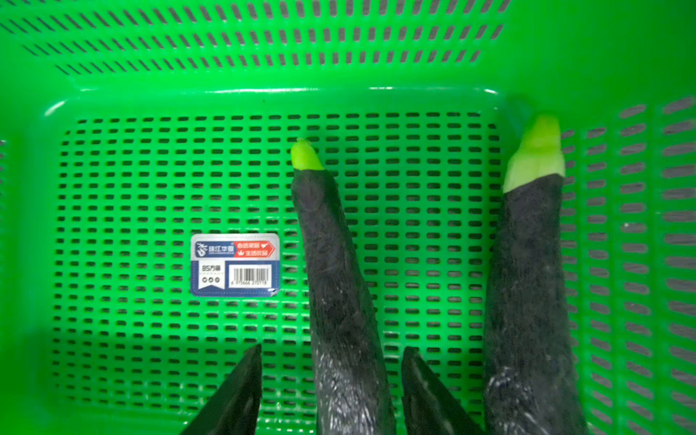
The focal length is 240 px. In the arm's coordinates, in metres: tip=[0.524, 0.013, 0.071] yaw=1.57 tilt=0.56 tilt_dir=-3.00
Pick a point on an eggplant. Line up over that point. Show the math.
Eggplant: pixel (338, 282)
Where the gripper would land: (343, 320)
Error right in the picture ≈ 0.001 m
Error up in the picture ≈ 0.027 m
Picture right, in the arm's axes = (cos(yaw), sin(yaw)) = (cos(1.57), sin(1.57)) = (0.001, 1.000)
Picture up, in the arm's axes = (-sin(yaw), cos(yaw)) = (-1.000, 0.001)
Move = error right · picture right + error up · picture up = 0.001 · (0.001, 1.000) + 0.027 · (-1.000, 0.001) = (-0.027, 0.001) m
Goal = tip + move = (0.524, 0.013) + (-0.027, 0.001) = (0.497, 0.014) m
Distance to move = √((-0.027)² + 0.001²) = 0.027 m
Lined up before moving (within 0.02 m)? 0.027 ≥ 0.02, so no
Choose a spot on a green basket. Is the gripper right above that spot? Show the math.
Green basket: pixel (150, 169)
Where the gripper would land: (343, 320)
Error right in the picture ≈ -0.120 m
Error up in the picture ≈ 0.085 m
Picture right, in the arm's axes = (cos(yaw), sin(yaw)) = (cos(1.57), sin(1.57)) = (0.001, 1.000)
Picture up, in the arm's axes = (-sin(yaw), cos(yaw)) = (-1.000, 0.001)
Move = error right · picture right + error up · picture up = -0.120 · (0.001, 1.000) + 0.085 · (-1.000, 0.001) = (-0.085, -0.120) m
Goal = tip + move = (0.524, 0.013) + (-0.085, -0.120) = (0.439, -0.107) m
Distance to move = √((-0.085)² + (-0.120)²) = 0.147 m
Lined up (within 0.02 m)? 0.147 ≥ 0.02, so no
